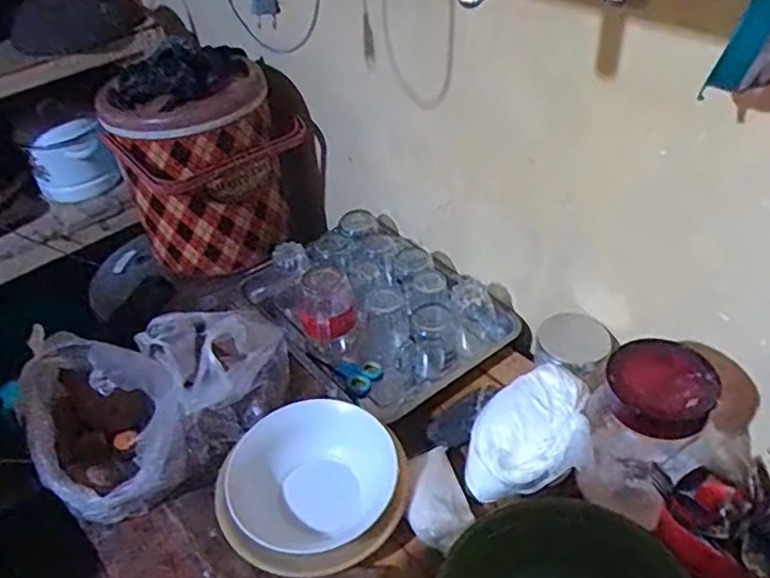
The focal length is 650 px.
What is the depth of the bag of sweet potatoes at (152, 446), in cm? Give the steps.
Endpoints: (96, 340), (96, 524)
True size ≈ 22.5 cm
Size in the image = 524 − 340 = 184 px
Depth = focal length × true size ÷ size in the image = 650 × 22.5 ÷ 184 = 79.5 cm
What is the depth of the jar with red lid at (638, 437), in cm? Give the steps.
Endpoints: (681, 343), (603, 506)
True size ≈ 18.9 cm
Size in the image = √((681 − 603)² + (506 − 343)²) = 181 px
Depth = focal length × true size ÷ size in the image = 650 × 18.9 ÷ 181 = 67.9 cm
